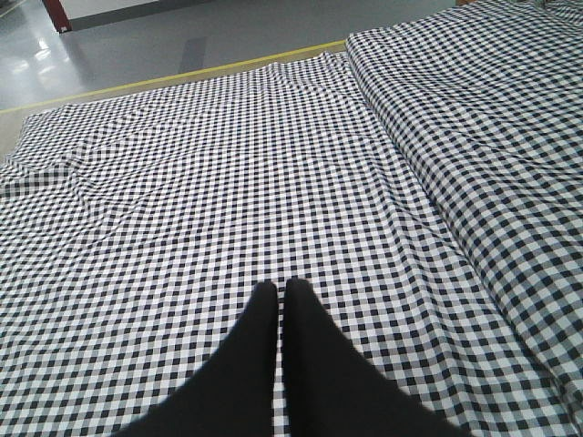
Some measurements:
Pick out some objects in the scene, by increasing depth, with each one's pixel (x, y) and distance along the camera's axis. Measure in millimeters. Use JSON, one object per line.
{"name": "black and white checkered cloth", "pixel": [483, 101], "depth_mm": 857}
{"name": "black and white checkered cloth", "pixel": [137, 230], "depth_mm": 872}

